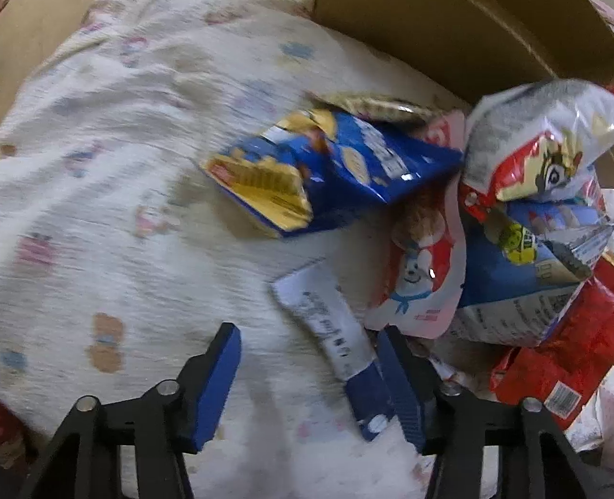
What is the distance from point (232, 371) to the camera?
0.101 metres

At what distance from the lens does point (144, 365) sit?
0.385 feet

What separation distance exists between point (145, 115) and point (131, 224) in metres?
0.065

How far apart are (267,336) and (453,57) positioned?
20.3 centimetres

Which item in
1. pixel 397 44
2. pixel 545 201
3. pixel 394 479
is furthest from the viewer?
pixel 397 44

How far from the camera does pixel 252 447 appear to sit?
0.382 ft

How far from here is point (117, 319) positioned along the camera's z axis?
0.117 meters

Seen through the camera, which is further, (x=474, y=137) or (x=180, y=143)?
(x=180, y=143)

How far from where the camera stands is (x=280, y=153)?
0.365 feet

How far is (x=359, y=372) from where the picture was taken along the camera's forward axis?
0.417ft

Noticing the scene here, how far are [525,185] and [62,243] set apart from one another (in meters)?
0.206

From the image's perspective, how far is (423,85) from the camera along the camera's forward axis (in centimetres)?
17.6

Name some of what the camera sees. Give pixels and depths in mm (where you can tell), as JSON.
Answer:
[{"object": "bedspread", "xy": [115, 164], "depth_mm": 132}, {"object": "white-and-blue snack bar", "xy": [335, 332], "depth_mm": 134}, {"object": "cardboard box", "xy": [450, 11]}]

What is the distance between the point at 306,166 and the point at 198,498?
164 millimetres

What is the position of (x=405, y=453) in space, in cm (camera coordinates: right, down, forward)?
(5.3, 11.0, 12.5)

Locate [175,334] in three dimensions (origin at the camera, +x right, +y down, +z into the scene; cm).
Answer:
(-6.1, 3.9, 12.4)

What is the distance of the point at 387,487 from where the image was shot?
4.51 inches

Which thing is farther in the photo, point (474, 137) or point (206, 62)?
point (206, 62)
